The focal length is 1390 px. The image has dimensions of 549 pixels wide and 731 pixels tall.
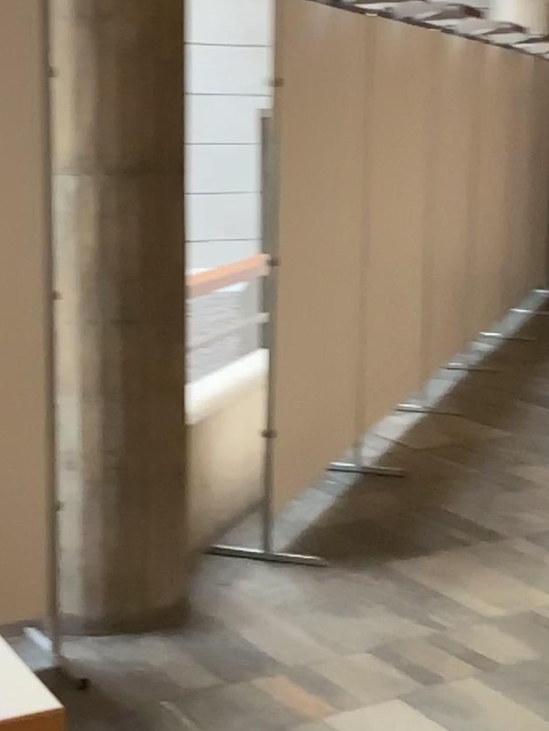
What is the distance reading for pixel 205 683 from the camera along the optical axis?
12.5 ft

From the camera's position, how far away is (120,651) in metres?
4.02

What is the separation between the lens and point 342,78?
191 inches

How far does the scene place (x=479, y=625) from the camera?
168 inches

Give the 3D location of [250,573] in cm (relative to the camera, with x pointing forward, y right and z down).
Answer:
(470, -8, 70)

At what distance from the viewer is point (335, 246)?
497cm

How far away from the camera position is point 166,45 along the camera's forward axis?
393cm

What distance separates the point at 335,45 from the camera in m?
4.77

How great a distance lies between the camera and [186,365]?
4.35 metres

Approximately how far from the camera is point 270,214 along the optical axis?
463 centimetres
